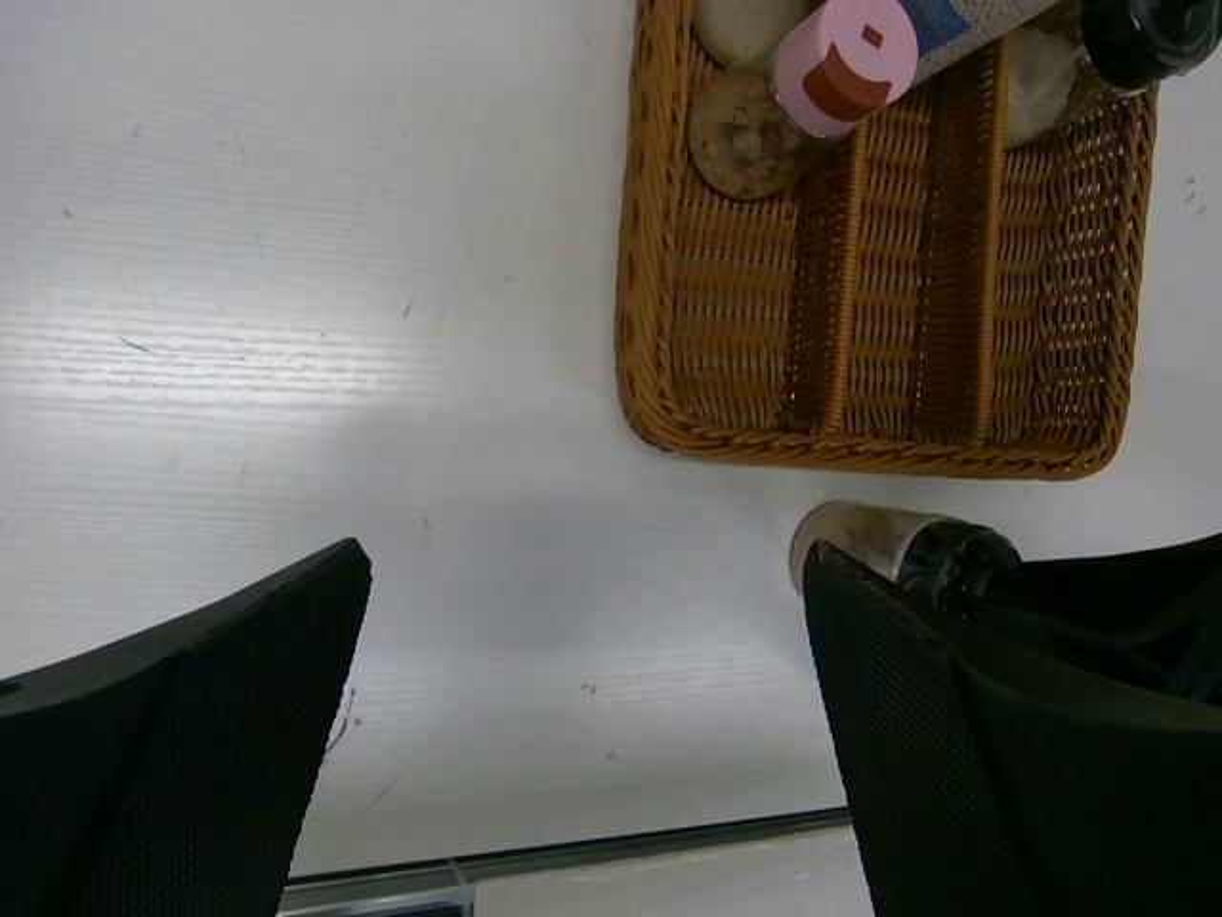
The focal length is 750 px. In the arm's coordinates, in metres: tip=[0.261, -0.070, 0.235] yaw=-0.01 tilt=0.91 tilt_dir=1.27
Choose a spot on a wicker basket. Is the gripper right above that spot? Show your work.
Wicker basket: at (923, 314)
Spot straight below the gripper: (444, 488)
Error right in the image ≈ 0.267 m
Error up in the image ≈ 0.097 m
Image right, in the arm's axes = (cos(yaw), sin(yaw)) = (cos(-0.01), sin(-0.01)) = (1.000, -0.010)
Image up, in the arm's axes = (-sin(yaw), cos(yaw)) = (0.010, 1.000)
Move = error right * image right + error up * image up = 0.267 * (1.000, -0.010) + 0.097 * (0.010, 1.000) = (0.268, 0.094) m
Target = tip + move = (0.261, -0.070) + (0.268, 0.094) = (0.529, 0.024) m
Distance to move = sqrt(0.268^2 + 0.094^2) = 0.284 m
Lined up (within 0.02 m)? 0.284 >= 0.02, so no
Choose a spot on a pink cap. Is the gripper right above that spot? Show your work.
Pink cap: at (850, 58)
Spot straight below the gripper: (444, 488)
Error right in the image ≈ 0.139 m
Error up in the image ≈ 0.170 m
Image right, in the arm's axes = (cos(yaw), sin(yaw)) = (cos(-0.01), sin(-0.01)) = (1.000, -0.010)
Image up, in the arm's axes = (-sin(yaw), cos(yaw)) = (0.010, 1.000)
Move = error right * image right + error up * image up = 0.139 * (1.000, -0.010) + 0.170 * (0.010, 1.000) = (0.141, 0.169) m
Target = tip + move = (0.261, -0.070) + (0.141, 0.169) = (0.402, 0.099) m
Distance to move = sqrt(0.141^2 + 0.169^2) = 0.220 m
Lined up (within 0.02 m)? 0.220 >= 0.02, so no
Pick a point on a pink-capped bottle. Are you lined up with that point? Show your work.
Pink-capped bottle: at (816, 86)
Spot straight below the gripper: (444, 488)
Error right in the image ≈ 0.130 m
Error up in the image ≈ 0.162 m
Image right, in the arm's axes = (cos(yaw), sin(yaw)) = (cos(-0.01), sin(-0.01)) = (1.000, -0.010)
Image up, in the arm's axes = (-sin(yaw), cos(yaw)) = (0.010, 1.000)
Move = error right * image right + error up * image up = 0.130 * (1.000, -0.010) + 0.162 * (0.010, 1.000) = (0.132, 0.161) m
Target = tip + move = (0.261, -0.070) + (0.132, 0.161) = (0.393, 0.091) m
Distance to move = sqrt(0.132^2 + 0.161^2) = 0.208 m
Lined up (within 0.02 m)? 0.208 >= 0.02, so no
